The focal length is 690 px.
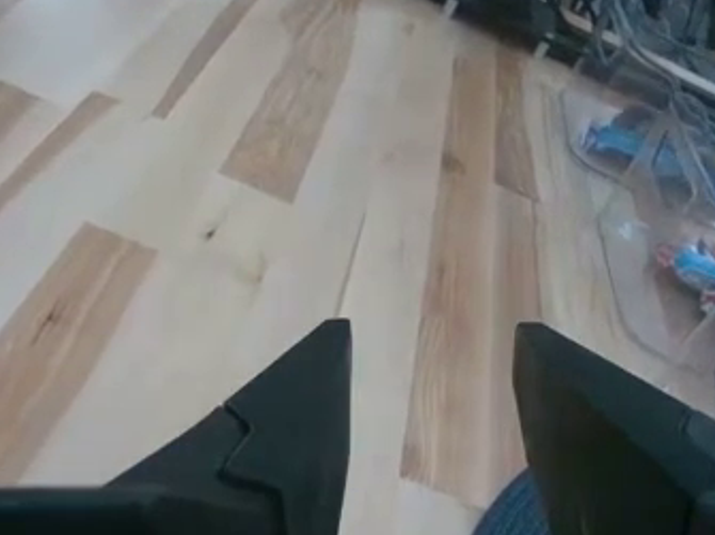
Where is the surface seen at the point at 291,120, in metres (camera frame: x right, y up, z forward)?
(-0.045, 0.100, 0.467)

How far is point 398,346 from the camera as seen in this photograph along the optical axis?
14.34 inches

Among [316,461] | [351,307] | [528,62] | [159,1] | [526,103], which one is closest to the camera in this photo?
[316,461]

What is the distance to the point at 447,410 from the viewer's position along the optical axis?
1.136 ft

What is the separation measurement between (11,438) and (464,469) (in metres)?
0.192

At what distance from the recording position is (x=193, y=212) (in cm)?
37.3

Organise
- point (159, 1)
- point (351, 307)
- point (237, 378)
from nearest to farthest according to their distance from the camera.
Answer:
point (237, 378)
point (351, 307)
point (159, 1)

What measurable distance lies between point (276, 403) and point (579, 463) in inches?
1.40

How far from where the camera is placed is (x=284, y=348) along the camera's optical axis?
0.335 meters

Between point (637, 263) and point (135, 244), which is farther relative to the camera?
point (637, 263)

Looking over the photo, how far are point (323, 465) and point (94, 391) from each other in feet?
0.749

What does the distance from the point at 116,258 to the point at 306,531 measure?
283 millimetres

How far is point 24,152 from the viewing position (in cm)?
35.4

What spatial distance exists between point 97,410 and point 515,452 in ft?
0.643

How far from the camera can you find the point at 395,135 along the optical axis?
50.6cm

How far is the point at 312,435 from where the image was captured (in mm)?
73

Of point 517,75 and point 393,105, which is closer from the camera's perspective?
point 393,105

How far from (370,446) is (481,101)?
0.377 metres

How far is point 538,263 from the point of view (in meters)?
0.464

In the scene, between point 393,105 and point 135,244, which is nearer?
point 135,244

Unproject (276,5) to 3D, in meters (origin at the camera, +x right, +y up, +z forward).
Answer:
(-0.069, 0.223, 0.577)

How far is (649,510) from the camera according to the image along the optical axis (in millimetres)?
65

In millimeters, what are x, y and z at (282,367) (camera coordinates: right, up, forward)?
(-9, -12, 88)
